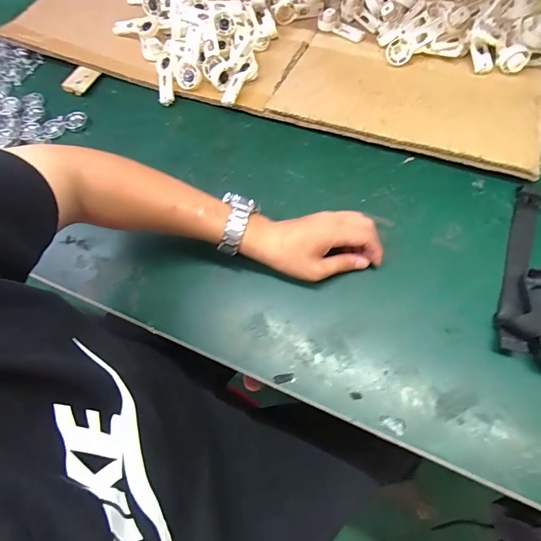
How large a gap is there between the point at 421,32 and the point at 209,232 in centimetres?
49.6

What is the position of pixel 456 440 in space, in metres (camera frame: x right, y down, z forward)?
(0.186, 0.169, 0.377)

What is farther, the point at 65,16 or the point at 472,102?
the point at 65,16

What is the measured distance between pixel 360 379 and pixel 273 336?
107 mm

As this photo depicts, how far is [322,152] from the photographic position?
0.53 metres

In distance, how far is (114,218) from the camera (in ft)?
1.35

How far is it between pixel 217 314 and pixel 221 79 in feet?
1.25

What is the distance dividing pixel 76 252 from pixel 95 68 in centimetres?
36.6

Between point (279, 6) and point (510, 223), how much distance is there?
54.8 centimetres

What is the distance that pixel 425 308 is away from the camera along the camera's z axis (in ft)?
1.42

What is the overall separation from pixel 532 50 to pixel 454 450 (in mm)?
593

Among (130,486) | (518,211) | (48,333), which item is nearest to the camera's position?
(48,333)

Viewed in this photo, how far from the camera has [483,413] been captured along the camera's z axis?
38.6 centimetres

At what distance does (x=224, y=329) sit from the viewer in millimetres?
448

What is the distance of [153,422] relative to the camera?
14.83 inches

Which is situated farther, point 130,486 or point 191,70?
point 191,70

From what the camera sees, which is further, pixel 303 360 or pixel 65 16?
pixel 65 16

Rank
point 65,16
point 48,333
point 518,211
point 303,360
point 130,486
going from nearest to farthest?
point 48,333 → point 130,486 → point 303,360 → point 518,211 → point 65,16

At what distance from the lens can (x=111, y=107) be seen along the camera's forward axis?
614 millimetres

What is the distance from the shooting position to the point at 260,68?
579 mm

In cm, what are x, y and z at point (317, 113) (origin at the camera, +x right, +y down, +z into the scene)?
(7.3, -24.4, 54.7)

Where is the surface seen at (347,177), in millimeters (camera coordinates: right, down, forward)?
(111, -134, 515)

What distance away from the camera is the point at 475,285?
439 millimetres
